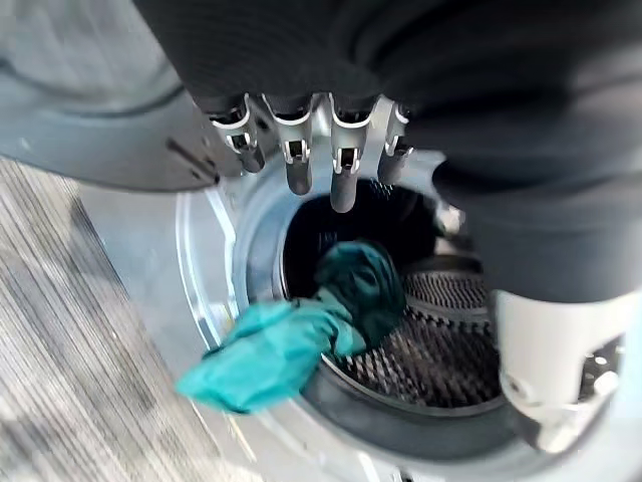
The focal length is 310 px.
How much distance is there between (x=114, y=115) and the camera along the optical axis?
0.23 meters

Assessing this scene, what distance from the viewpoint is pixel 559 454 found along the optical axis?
0.25 m

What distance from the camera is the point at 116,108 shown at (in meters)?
0.23

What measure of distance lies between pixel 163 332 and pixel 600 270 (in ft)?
1.77

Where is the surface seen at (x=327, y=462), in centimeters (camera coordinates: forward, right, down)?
(40.4, -0.1, 26.4)

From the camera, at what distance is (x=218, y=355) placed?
0.38 m

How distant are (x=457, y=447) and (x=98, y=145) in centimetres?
42.1

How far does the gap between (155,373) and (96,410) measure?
8.9cm

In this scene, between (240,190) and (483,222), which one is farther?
(240,190)

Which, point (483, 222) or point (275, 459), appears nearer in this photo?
point (483, 222)

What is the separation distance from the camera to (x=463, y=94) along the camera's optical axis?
0.05 metres

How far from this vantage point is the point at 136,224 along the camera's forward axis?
16.52 inches

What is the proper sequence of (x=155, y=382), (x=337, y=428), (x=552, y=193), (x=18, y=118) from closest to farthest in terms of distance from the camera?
(x=552, y=193) → (x=18, y=118) → (x=337, y=428) → (x=155, y=382)

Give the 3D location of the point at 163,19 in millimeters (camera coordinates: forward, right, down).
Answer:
(61, -33, -47)

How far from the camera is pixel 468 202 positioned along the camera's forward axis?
0.07 metres

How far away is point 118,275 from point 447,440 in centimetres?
50.5

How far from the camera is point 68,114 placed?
0.23 m

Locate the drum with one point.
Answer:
(431, 341)
